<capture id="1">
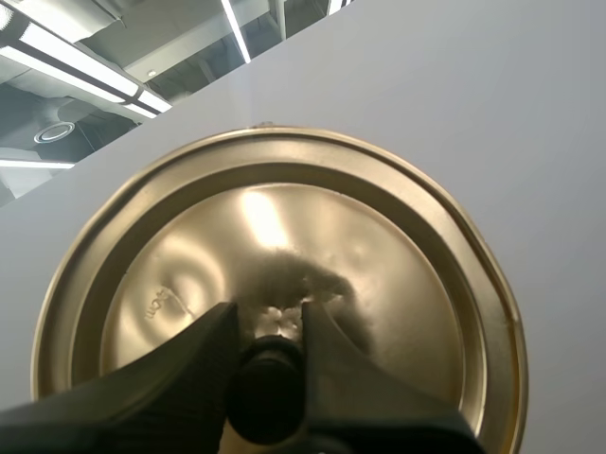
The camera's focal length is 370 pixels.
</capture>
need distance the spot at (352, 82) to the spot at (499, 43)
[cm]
15.0 cm
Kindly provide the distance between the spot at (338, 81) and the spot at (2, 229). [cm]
36.1 cm
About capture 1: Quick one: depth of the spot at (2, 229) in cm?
35.7 cm
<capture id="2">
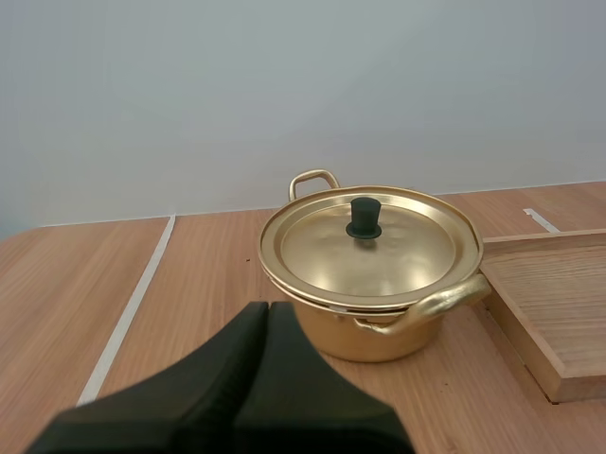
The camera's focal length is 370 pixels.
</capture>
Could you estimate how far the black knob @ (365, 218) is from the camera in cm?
27.1 cm
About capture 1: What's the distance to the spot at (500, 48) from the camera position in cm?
35.8 cm
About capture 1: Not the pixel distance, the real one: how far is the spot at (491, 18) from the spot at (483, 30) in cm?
1.7 cm
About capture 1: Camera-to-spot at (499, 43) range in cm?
35.9 cm
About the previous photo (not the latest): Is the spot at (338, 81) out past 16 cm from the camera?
yes
